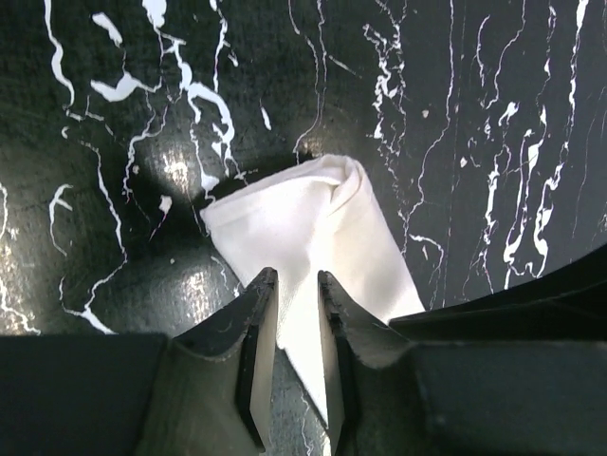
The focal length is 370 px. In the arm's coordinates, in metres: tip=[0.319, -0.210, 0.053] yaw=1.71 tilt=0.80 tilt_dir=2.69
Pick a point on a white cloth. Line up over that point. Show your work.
White cloth: pixel (310, 218)
Going straight down, the gripper lands at: (279, 265)
Error right in the picture ≈ 0.012 m
Error up in the picture ≈ 0.021 m
Picture right, in the arm's axes = (cos(yaw), sin(yaw)) = (cos(1.71), sin(1.71)) = (-0.139, 0.990)
Picture up, in the arm's axes = (-sin(yaw), cos(yaw)) = (-0.990, -0.139)
Move = error right * picture right + error up * picture up = 0.012 * (-0.139, 0.990) + 0.021 * (-0.990, -0.139) = (-0.022, 0.009) m
Goal = tip + move = (0.319, -0.210) + (-0.022, 0.009) = (0.297, -0.201) m
Distance to move = sqrt((-0.022)^2 + 0.009^2) = 0.024 m
Lined up to begin with (within 0.02 m)? 0.024 >= 0.02, so no
